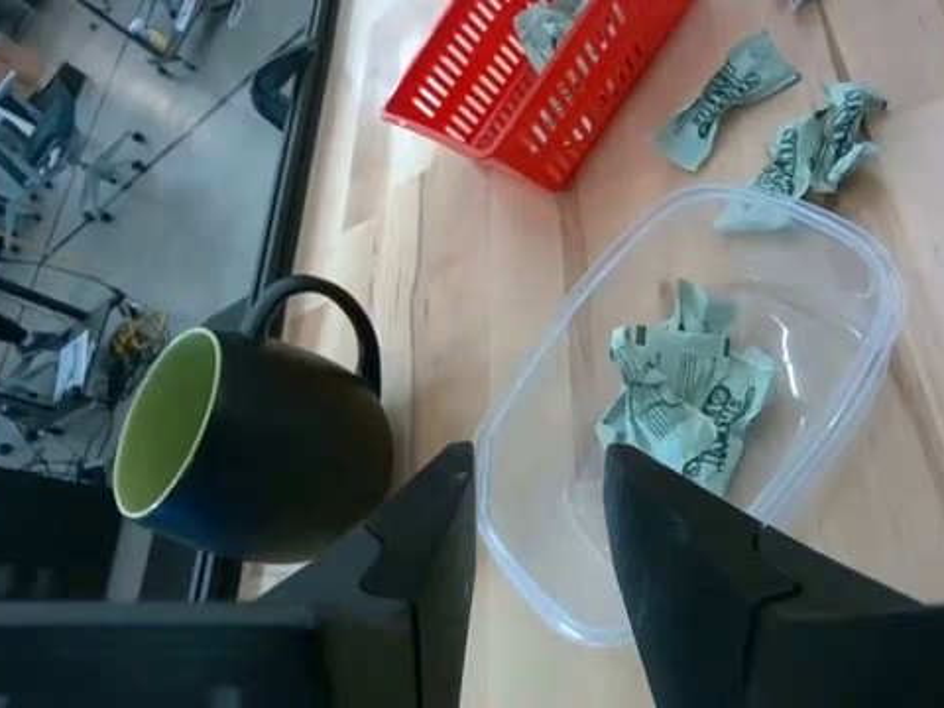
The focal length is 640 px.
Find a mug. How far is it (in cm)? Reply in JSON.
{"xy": [252, 453], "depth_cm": 25.3}
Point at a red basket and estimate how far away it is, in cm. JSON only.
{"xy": [524, 120], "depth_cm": 28.0}
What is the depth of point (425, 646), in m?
0.06
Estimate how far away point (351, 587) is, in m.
0.06
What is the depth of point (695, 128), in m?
0.27
